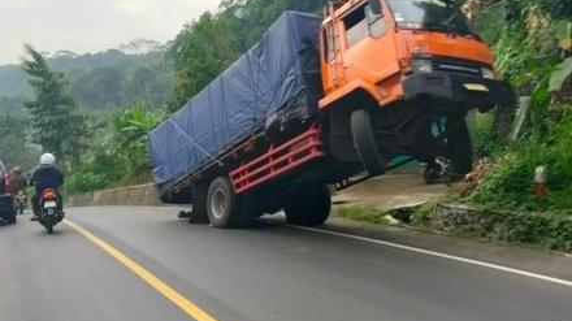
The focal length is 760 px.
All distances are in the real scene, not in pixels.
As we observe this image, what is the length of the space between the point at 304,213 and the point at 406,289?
6732mm

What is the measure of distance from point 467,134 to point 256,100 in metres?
3.49

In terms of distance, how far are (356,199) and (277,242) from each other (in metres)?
6.28

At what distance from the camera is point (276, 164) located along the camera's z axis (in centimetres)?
1216

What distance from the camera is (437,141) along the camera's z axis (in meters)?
10.8

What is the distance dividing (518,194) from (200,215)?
260 inches

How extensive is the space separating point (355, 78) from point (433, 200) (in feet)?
13.3

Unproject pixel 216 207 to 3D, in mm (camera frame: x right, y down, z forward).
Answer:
(-1301, 876, 14230)

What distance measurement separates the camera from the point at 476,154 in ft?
58.3

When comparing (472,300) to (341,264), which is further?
(341,264)

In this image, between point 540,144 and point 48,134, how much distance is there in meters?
43.7

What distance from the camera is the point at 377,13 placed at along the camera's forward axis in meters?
10.1

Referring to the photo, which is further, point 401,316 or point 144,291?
point 144,291

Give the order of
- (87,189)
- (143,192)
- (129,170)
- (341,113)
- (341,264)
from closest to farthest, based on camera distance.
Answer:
(341,264)
(341,113)
(143,192)
(129,170)
(87,189)

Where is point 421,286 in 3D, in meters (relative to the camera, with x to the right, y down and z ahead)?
(1.35, 1.26, 7.51)

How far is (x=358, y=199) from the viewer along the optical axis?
56.9 ft

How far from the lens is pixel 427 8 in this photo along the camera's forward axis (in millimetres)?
10327

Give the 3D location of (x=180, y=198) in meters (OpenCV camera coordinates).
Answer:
(-2.29, 0.81, 16.43)

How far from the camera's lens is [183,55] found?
34.9m

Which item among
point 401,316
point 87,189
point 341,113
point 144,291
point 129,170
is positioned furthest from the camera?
point 87,189

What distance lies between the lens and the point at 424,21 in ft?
32.9

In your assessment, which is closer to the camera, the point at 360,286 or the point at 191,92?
the point at 360,286

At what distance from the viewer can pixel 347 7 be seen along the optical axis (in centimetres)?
1072
